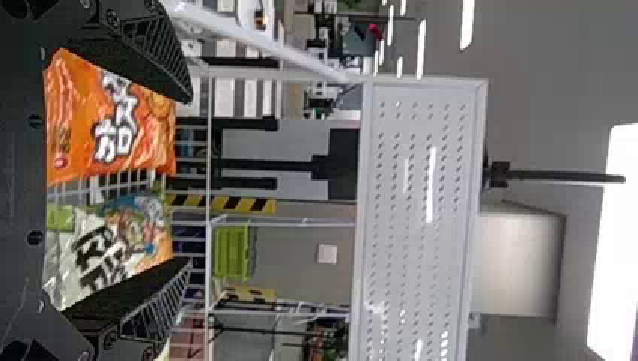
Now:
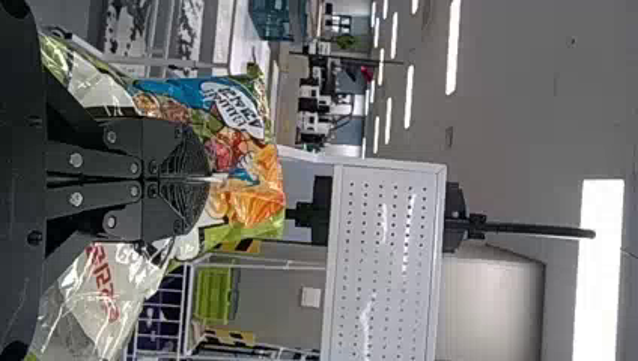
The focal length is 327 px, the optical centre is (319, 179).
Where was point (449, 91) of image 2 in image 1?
[464, 44]
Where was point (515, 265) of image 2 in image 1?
[533, 218]
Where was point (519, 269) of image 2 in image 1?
[538, 222]
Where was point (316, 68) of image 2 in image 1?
[323, 29]
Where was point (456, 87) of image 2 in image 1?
[472, 40]
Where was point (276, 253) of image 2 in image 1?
[291, 212]
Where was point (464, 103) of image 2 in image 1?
[481, 56]
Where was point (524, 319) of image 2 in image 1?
[541, 271]
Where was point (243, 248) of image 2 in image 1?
[258, 208]
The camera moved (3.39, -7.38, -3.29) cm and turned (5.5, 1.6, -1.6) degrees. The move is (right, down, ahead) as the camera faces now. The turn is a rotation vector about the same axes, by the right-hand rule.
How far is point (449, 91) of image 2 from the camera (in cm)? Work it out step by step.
Same point in image 1: (464, 44)
Lens distortion: small
With the camera's turn undone = (464, 44) rotated by (-5.5, -1.6, 1.6) degrees = (452, 85)
Shift in y = 85 - 91 = -6 px, too small to triangulate
Estimated depth ≈ 418.6 cm
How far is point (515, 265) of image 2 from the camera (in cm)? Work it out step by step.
Same point in image 1: (533, 218)
Lens distortion: small
With the camera's turn undone = (533, 218) rotated by (-5.5, -1.6, 1.6) degrees = (522, 255)
Shift in y = 255 - 265 = -10 px
Pixels from centre = 255 - 179 = 76 px
Depth = (focal length * move down - pixels from centre * move ahead) / shift = (327 * (-7.38) - 76 * (-3.29)) / (-10) = (-2413.26 - (-250.04)) / (-10) = -2163.22 / (-10) = 216.3 cm
